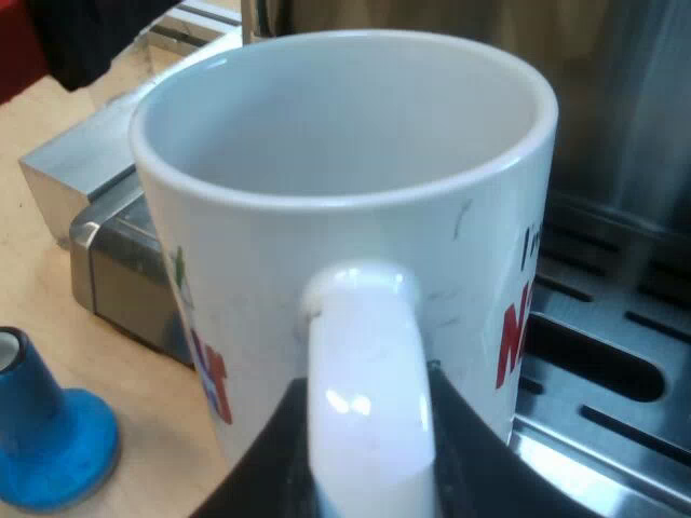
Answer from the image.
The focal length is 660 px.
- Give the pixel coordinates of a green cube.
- The camera can't see the green cube from here.
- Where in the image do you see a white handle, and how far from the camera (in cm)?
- x=366, y=399, 8.7 centimetres
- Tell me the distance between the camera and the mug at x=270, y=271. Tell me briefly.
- 10.8 centimetres, roughly.
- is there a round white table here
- no
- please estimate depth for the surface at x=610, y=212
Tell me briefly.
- Depth: 27.8 centimetres.
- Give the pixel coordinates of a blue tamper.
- x=48, y=431
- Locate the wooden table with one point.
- x=44, y=248
